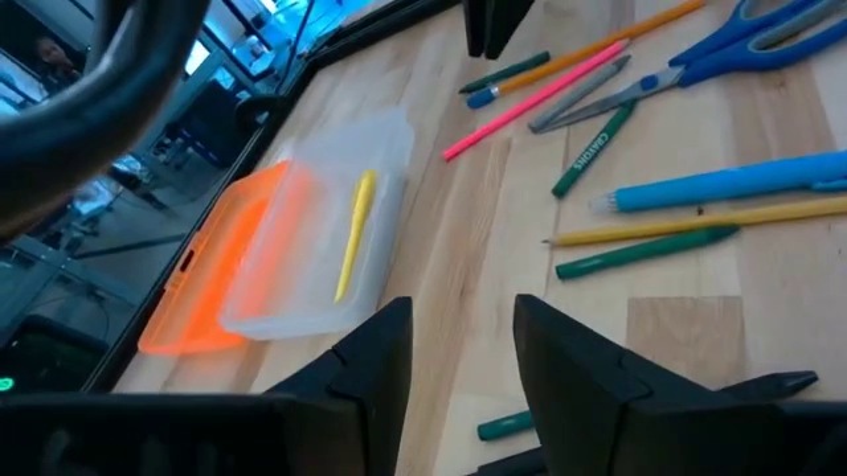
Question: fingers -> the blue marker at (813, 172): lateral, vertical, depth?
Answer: right 6.4 inches / up 0.8 inches / forward 3.7 inches

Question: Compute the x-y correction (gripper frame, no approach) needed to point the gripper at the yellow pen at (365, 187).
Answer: left 2.6 inches / down 1.1 inches

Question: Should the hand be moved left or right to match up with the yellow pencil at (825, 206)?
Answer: right

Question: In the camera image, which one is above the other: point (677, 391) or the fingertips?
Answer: the fingertips

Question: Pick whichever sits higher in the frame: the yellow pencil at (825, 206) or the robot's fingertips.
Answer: the yellow pencil at (825, 206)

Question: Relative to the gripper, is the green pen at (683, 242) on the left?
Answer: no

